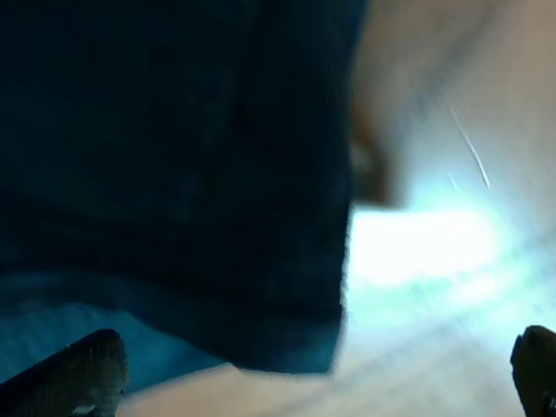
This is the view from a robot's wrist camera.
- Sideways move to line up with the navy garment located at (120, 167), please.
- left: 1.9 inches
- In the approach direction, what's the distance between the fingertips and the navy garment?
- approx. 1.1 inches
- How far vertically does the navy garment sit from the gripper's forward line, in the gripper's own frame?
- up: 1.3 inches
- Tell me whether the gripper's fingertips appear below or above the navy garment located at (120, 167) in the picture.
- below
